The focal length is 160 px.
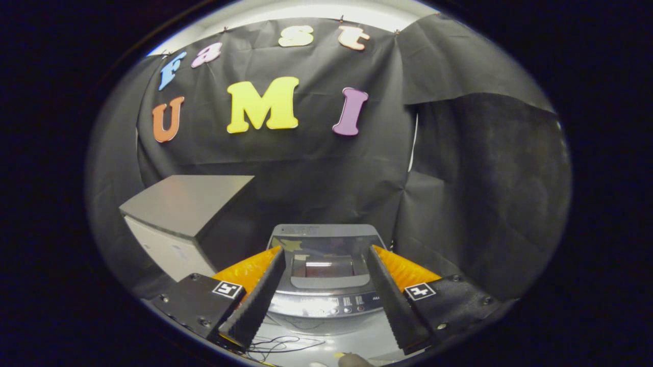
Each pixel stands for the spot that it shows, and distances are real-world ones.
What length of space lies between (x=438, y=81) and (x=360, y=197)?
790 mm

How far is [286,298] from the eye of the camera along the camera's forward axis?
0.950 ft

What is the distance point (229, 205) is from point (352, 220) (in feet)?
2.62

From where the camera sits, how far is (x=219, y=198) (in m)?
0.30

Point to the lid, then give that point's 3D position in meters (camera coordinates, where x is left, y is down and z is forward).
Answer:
[326, 244], at (0.014, 0.214, 0.487)

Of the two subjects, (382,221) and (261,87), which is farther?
(382,221)

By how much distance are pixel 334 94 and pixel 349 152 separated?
1.155ft

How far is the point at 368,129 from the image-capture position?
782mm

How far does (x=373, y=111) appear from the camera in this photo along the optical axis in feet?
2.40

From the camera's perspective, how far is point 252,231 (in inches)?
16.53

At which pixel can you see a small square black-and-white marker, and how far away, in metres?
(227,289), 0.059 metres

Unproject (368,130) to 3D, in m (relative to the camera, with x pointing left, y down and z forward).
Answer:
(-0.189, -0.326, 0.784)

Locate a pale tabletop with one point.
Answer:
[357, 339]

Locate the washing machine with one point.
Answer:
(326, 278)

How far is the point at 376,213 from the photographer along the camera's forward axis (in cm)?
92.0

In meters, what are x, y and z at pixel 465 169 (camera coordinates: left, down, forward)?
(-0.497, -0.069, 0.450)

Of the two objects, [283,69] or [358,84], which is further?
[358,84]

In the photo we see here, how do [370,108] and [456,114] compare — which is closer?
[456,114]

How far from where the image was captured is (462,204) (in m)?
0.48

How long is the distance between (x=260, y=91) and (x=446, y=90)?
772mm

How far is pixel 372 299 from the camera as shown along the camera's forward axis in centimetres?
28.8
